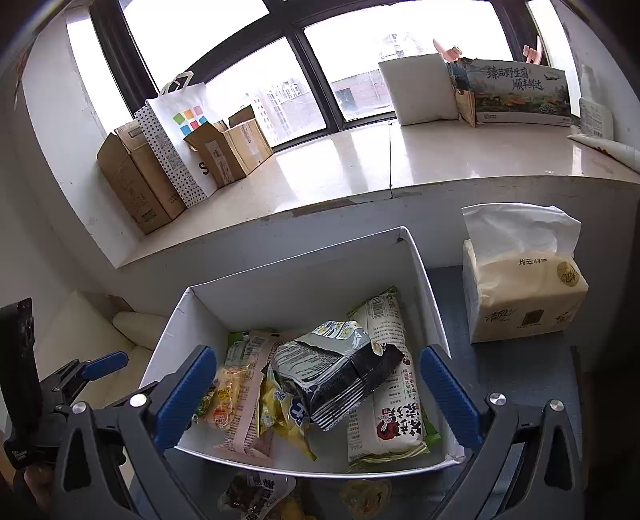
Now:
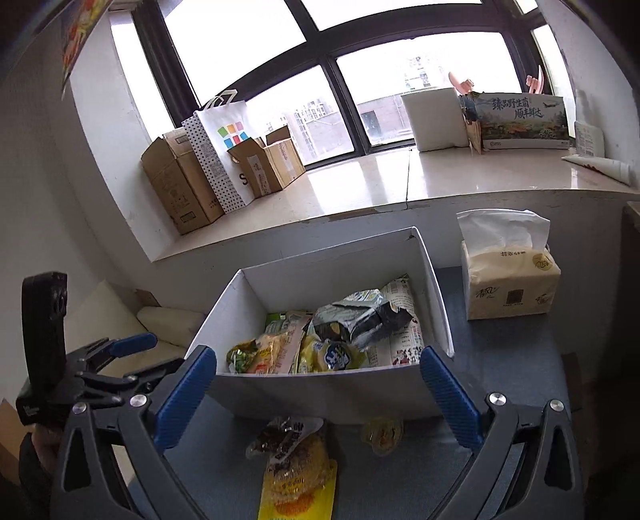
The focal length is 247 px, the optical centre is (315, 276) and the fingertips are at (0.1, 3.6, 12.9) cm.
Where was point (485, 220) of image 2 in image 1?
[500, 218]
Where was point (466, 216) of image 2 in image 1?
[475, 212]
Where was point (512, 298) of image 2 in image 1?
[529, 319]
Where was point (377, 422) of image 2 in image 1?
[360, 490]
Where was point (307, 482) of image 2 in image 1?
out of view
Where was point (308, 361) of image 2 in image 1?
[270, 411]
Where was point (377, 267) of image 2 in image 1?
[356, 277]
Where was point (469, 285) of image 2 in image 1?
[478, 306]
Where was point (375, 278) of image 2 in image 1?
[355, 290]
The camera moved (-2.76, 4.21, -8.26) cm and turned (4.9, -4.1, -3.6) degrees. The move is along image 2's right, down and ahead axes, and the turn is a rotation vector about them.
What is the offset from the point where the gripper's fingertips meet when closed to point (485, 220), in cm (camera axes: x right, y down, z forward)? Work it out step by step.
Same point in image 1: (500, 218)
Lens distortion: significant, but it mostly cancels in the depth
Corrected for the turn = (500, 218) rotated by (-4.9, 4.1, 3.6) degrees = (529, 250)
Disparity in x = 529 - 485 = 44 px
Pixels from centre = 529 - 315 = 214 px
Depth = (focal length * move right - pixels from centre * move ahead) / disparity = (247 * (-2.76) - 214 * (-8.26)) / 44 = (-681.72 - (-1767.64)) / 44 = 1085.92 / 44 = 24.7 cm
Right of the camera: about 21.1 cm
Down from the camera: about -7.0 cm
From the fingertips = (right, down, depth) - fingertips = (21.1, -7.0, 24.7) - (0.1, 3.6, 12.9) = (21.0, -10.6, 11.8) cm
Between the fingers? no
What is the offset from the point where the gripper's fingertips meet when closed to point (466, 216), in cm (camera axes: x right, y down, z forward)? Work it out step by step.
Same point in image 1: (475, 212)
Lens distortion: too large to triangulate
Depth: about 26.2 cm
Right of the camera: about 19.1 cm
Down from the camera: about -7.6 cm
From the fingertips = (right, down, depth) - fingertips = (19.1, -7.6, 26.2) - (0.1, 3.6, 12.9) = (19.0, -11.2, 13.3) cm
Between the fingers? no
